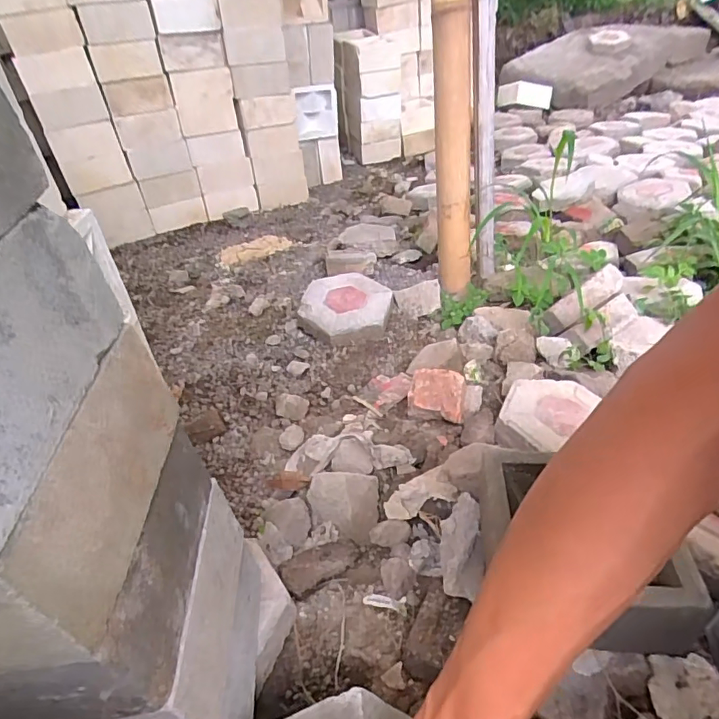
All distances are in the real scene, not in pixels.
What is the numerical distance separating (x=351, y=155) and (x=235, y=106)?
850 millimetres

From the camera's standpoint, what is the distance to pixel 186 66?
1459 millimetres

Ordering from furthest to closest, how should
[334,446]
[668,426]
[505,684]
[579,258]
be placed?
[579,258] > [334,446] > [505,684] > [668,426]

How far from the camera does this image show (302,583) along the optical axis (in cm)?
66.6

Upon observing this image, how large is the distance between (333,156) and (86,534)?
1976 mm

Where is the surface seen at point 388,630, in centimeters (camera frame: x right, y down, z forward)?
(3.6, 33.0, 61.0)

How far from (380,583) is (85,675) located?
16.98 inches

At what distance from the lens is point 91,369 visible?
314mm

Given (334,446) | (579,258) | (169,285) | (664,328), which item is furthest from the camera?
(169,285)

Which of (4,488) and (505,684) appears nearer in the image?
(4,488)

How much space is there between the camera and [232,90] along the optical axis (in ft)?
4.920

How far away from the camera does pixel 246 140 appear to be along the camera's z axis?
5.354 feet

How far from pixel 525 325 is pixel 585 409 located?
240mm

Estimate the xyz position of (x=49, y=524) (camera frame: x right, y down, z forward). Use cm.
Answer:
(-16.1, 8.6, 26.1)

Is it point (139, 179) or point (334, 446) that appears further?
point (139, 179)

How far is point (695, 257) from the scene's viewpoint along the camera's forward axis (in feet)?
3.678

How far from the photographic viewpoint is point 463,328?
1.027m

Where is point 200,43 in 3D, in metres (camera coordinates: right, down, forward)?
(-0.447, -0.887, 1.406)

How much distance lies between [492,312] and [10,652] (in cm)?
94.9

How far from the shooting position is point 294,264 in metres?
1.389

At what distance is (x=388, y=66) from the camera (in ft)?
7.014

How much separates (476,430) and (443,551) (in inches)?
9.23

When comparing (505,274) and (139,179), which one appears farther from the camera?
(139,179)
